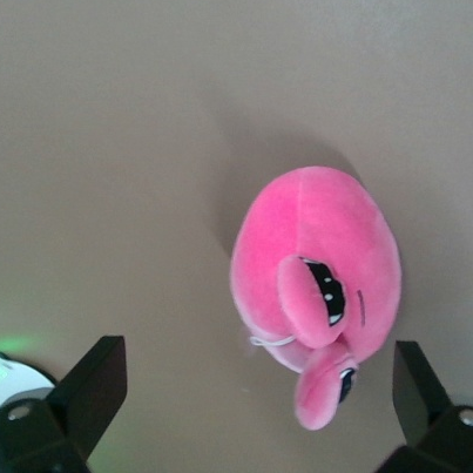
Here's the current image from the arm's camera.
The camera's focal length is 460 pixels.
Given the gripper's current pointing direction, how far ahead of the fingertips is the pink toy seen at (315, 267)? 15.1 cm
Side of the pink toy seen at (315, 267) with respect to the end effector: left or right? Right
